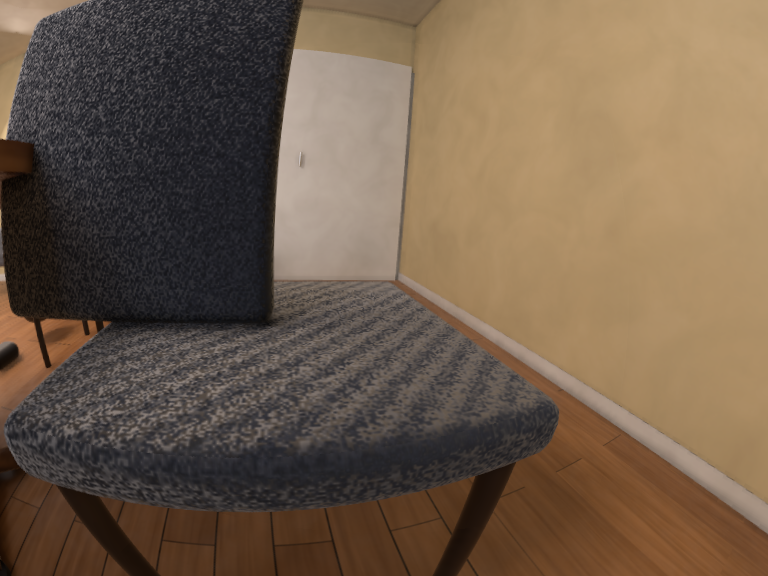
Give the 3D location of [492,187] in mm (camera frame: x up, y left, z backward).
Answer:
(592, -639, -1700)

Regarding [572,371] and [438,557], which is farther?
[572,371]

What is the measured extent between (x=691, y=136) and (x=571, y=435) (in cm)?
111.3

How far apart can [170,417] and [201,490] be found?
57 mm

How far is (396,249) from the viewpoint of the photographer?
3076 millimetres

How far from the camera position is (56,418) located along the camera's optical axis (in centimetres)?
12.0

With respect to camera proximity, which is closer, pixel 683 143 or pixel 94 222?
pixel 94 222

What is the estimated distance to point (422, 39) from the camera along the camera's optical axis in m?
2.459

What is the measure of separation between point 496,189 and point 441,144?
847 millimetres

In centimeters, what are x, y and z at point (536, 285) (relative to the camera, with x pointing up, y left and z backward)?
(1.2, -73.9, -139.3)

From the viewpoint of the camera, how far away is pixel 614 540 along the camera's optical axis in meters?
0.431

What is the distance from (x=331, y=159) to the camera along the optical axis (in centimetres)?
266.7

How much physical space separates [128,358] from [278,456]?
0.642 ft

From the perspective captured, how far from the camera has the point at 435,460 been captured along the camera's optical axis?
0.185 meters

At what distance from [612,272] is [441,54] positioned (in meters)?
2.306

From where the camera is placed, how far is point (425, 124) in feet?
8.267

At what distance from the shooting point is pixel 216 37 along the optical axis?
0.237 meters

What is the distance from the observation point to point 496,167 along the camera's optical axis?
5.410 feet

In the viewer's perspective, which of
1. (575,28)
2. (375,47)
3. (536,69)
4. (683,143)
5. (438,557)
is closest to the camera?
(438,557)

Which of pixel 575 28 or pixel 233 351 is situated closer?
pixel 233 351

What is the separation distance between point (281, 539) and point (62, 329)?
72.93 inches

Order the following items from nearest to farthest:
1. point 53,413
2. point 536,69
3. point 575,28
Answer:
point 53,413, point 575,28, point 536,69

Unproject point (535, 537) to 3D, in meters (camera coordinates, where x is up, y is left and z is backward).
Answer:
(-0.583, -0.354, -0.504)
